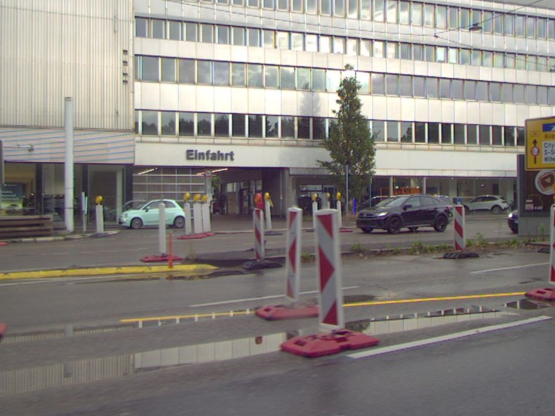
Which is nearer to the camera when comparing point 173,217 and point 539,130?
point 539,130

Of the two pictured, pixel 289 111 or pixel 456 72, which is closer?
pixel 289 111

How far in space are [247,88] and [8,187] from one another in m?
17.7

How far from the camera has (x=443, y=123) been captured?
48.8 metres

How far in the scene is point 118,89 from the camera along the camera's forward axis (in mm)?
31757

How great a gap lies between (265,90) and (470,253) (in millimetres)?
29365

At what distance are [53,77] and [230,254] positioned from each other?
22.6 metres

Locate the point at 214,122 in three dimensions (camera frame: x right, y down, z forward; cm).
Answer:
(-540, -697, 4861)

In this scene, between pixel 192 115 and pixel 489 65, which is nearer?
pixel 192 115

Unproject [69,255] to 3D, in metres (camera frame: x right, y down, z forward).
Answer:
(-4.92, 1.07, 13.43)

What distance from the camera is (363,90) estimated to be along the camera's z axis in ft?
144

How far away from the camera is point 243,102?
1587 inches

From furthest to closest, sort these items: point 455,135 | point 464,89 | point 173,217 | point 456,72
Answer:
1. point 455,135
2. point 464,89
3. point 456,72
4. point 173,217

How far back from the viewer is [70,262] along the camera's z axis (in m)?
12.0

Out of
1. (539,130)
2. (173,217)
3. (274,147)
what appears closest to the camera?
(539,130)

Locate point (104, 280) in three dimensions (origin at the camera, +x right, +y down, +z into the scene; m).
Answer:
(-3.29, 1.31, 10.82)

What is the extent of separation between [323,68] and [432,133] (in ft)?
60.3

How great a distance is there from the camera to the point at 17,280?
989 centimetres

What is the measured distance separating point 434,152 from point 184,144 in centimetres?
2021

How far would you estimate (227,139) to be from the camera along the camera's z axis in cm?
3997

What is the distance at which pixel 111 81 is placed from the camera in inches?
1242

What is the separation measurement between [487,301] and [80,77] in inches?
1101

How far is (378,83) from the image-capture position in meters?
48.8
